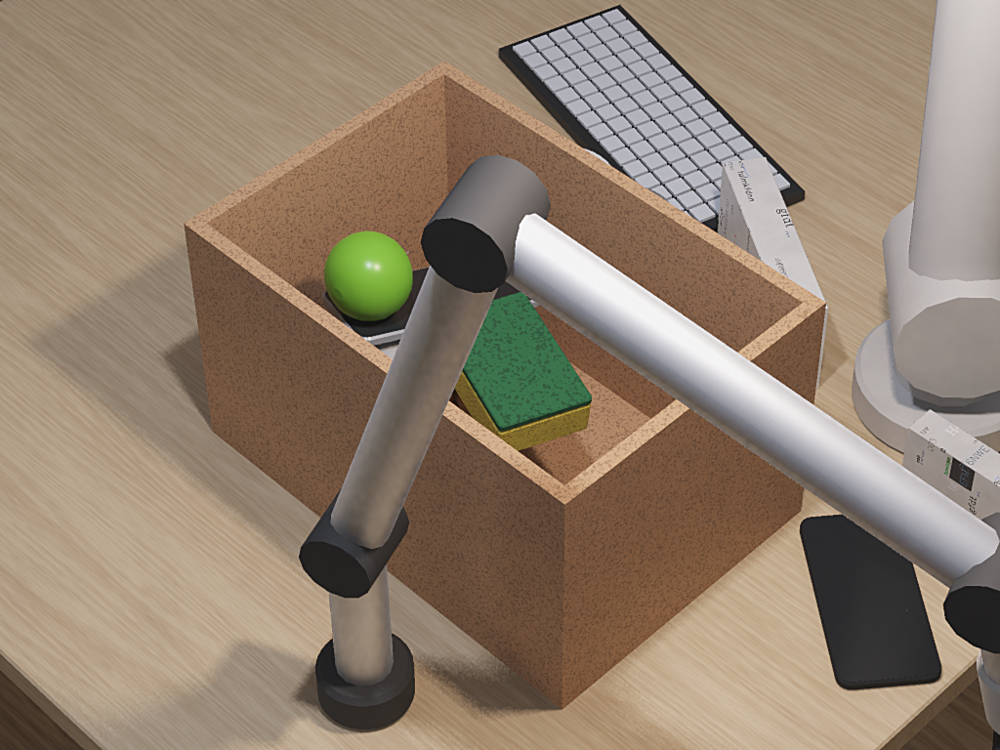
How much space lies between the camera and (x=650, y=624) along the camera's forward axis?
174.6 cm

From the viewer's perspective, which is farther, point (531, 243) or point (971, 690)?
point (971, 690)

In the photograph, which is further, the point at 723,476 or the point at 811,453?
the point at 723,476

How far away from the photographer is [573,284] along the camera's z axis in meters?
1.32

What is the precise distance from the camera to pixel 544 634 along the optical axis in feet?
5.48

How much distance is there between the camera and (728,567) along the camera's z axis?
1.79m

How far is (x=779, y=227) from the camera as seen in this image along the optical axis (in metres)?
1.93

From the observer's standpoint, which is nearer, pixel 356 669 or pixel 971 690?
pixel 356 669

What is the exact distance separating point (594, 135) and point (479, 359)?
1.392 feet

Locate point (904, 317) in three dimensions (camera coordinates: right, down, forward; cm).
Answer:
(29.7, -4.2, 178.3)

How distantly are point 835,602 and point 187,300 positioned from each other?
599 millimetres

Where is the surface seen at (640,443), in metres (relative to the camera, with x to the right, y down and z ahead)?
(0.092, 0.045, 1.590)

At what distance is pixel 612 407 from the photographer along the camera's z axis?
1.91m

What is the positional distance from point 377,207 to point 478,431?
341 mm

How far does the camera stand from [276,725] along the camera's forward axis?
170.5 centimetres

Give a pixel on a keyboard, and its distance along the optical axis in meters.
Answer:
(638, 109), 2.142 meters

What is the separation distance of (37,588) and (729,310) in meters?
0.55

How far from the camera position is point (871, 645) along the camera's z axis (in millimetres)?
1738
